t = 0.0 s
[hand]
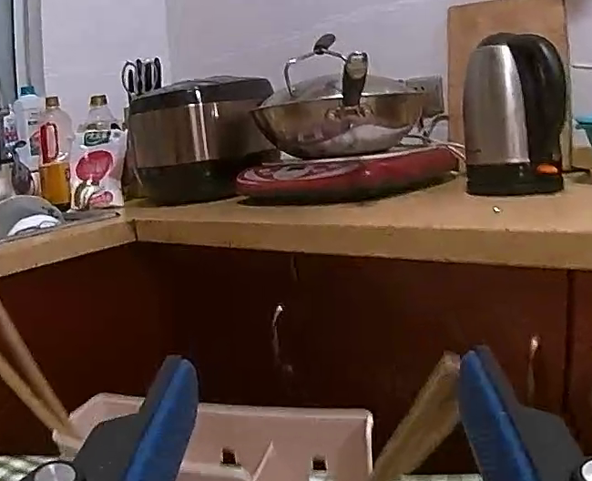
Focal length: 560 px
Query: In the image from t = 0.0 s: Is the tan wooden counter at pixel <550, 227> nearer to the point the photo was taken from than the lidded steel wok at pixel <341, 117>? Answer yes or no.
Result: Yes
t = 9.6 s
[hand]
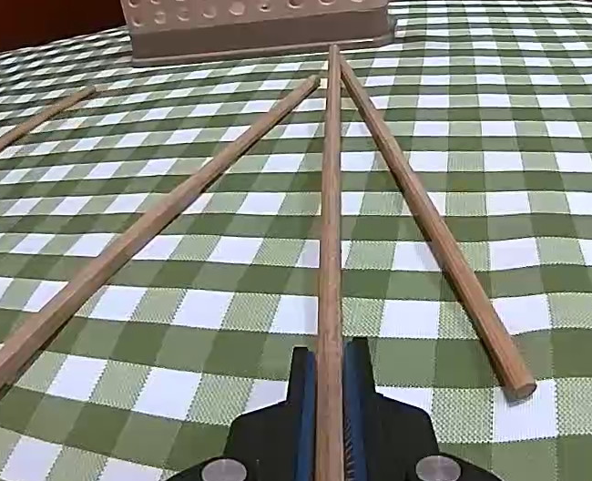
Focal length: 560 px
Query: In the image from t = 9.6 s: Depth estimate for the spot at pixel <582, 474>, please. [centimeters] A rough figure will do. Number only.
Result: 10
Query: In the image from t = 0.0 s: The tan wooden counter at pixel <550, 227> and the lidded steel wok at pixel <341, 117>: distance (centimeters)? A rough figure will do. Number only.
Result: 42
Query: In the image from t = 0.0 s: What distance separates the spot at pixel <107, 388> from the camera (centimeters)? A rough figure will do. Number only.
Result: 92
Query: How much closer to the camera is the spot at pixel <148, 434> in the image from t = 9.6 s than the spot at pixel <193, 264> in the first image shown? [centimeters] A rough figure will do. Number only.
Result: 76
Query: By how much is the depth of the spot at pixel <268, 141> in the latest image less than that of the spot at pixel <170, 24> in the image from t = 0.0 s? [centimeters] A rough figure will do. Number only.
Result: 141
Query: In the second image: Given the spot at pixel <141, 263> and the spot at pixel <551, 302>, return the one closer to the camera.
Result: spot at pixel <551, 302>
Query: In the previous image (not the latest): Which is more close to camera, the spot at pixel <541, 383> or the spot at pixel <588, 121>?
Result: spot at pixel <541, 383>
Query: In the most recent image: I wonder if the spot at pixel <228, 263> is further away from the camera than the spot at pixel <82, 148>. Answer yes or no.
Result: No
